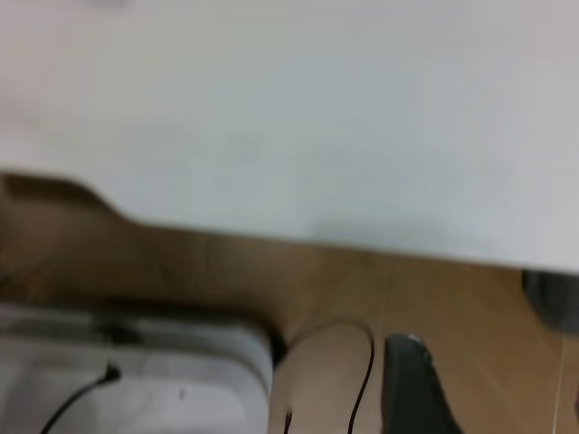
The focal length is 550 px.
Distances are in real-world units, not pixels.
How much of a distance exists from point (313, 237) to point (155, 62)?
171 mm

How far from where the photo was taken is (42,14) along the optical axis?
1.315ft

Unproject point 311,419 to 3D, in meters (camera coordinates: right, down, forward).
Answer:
(0.037, 0.272, 0.756)

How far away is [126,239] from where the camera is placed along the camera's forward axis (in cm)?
74.8

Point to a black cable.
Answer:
(371, 363)

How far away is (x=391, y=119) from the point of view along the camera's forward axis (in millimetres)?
400

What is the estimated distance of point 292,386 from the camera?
0.76 metres

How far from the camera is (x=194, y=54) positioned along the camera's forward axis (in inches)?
15.74

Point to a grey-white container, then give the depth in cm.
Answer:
[136,380], 57.1 cm

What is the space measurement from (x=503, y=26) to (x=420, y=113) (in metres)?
0.08

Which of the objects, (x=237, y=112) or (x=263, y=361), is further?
(x=263, y=361)

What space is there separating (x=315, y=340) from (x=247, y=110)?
1.432ft

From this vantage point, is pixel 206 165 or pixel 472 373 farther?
pixel 472 373

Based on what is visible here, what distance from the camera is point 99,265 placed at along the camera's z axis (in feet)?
2.46

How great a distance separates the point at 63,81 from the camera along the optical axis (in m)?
0.40

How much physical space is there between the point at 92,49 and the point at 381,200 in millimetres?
236

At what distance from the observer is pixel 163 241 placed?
0.75 m

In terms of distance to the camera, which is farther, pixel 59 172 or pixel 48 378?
pixel 48 378

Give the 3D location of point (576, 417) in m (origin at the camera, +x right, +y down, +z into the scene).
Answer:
(0.401, 0.269, 0.761)
